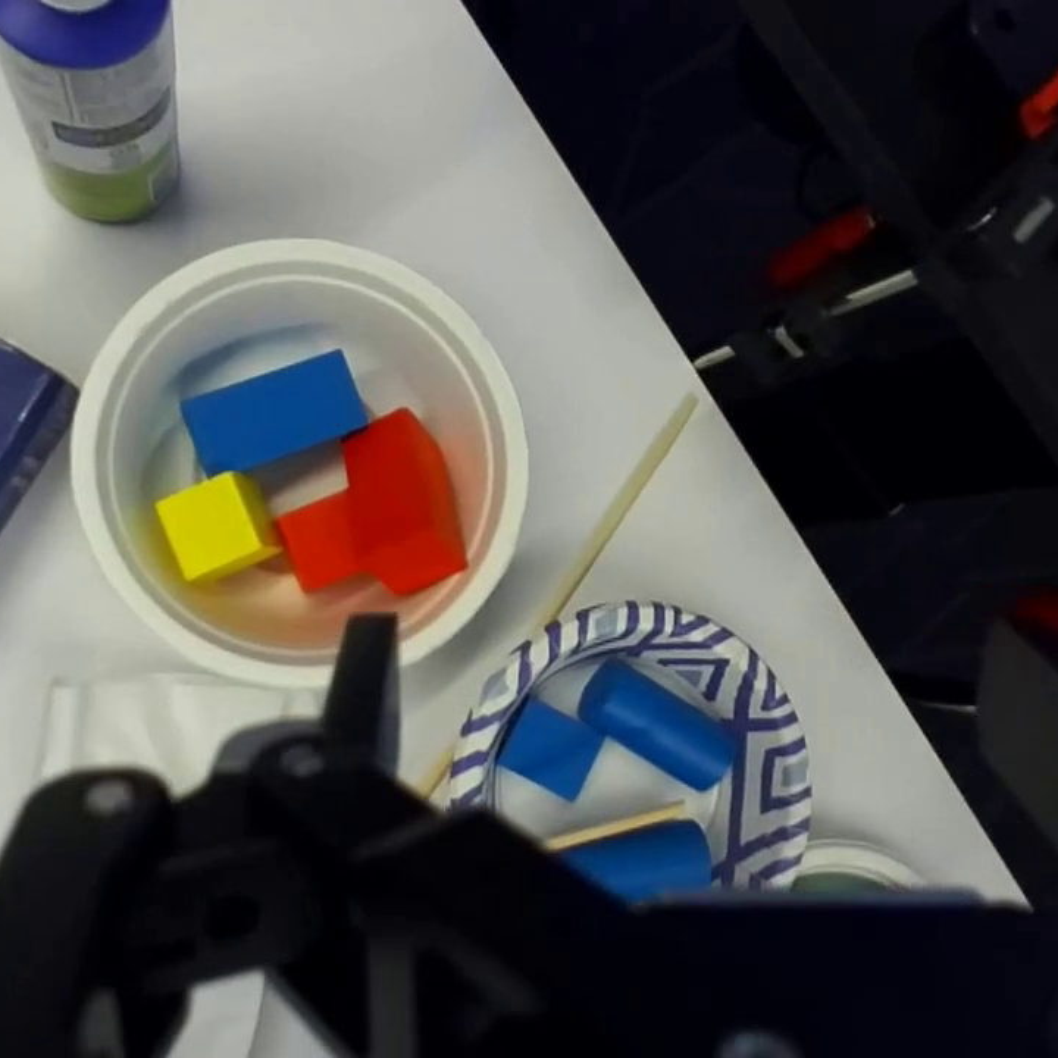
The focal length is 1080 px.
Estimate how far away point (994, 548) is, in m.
1.386
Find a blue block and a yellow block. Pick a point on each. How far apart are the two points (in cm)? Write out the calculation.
Blue block: pixel (274, 412), depth: about 38.8 cm
Yellow block: pixel (215, 528), depth: about 37.5 cm
Offset across the image: about 4.6 cm
Depth offset = 38.8 - 37.5 = 1.3 cm
Total distance = sqrt(offset across the image^2 + depth offset^2) = sqrt(4.6^2 + 1.3^2) = 4.8 cm
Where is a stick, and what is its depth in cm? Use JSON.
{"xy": [616, 828], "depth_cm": 43.5}
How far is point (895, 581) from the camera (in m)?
1.355
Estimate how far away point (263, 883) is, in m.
0.114
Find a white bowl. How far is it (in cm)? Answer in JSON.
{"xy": [102, 444], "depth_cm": 36.1}
